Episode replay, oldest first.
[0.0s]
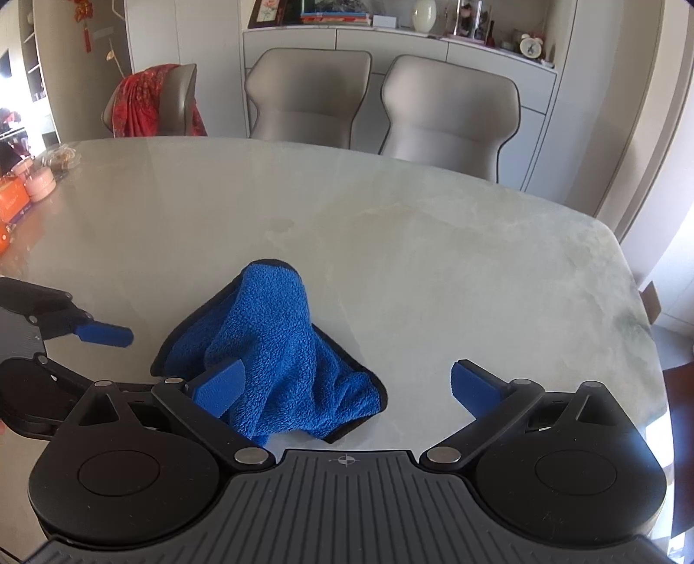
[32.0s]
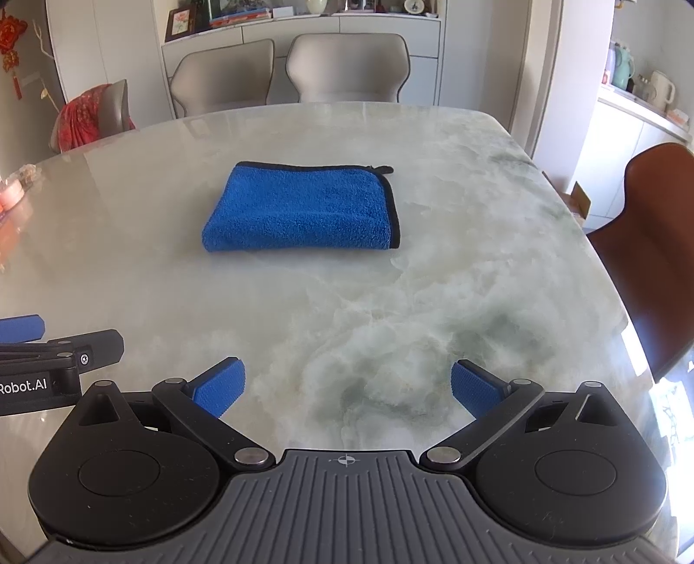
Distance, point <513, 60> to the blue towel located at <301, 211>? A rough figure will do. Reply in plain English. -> Best guess: 149 centimetres.
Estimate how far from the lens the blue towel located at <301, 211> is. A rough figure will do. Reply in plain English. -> 33 centimetres, roughly.
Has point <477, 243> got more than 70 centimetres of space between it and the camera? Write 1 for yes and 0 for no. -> 0
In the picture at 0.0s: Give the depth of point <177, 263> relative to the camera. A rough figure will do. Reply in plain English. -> Around 36 centimetres.
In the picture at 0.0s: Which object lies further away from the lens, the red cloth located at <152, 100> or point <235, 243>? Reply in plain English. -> Probably the red cloth located at <152, 100>.
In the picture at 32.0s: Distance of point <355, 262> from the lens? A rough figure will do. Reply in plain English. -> 31 centimetres from the camera.
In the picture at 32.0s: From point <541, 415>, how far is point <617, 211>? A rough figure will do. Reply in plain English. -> roughly 230 centimetres
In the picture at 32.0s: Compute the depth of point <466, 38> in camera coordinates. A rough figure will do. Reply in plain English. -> 106 centimetres.
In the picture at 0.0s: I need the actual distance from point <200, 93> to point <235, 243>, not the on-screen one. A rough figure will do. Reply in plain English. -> My estimate is 138 centimetres.
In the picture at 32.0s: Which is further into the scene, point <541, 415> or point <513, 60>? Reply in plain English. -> Point <513, 60> is the farther one.
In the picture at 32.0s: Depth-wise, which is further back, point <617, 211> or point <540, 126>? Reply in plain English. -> I'd go with point <617, 211>.
